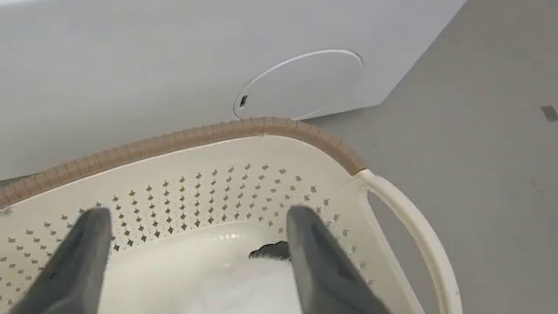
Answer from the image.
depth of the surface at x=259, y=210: 39.9 cm
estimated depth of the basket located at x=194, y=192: 34.8 cm
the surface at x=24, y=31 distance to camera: 23.3 cm
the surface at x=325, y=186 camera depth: 33.2 cm
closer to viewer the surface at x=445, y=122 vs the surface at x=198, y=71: the surface at x=198, y=71
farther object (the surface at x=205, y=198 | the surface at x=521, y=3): the surface at x=521, y=3
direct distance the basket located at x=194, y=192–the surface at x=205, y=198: 1.7 cm
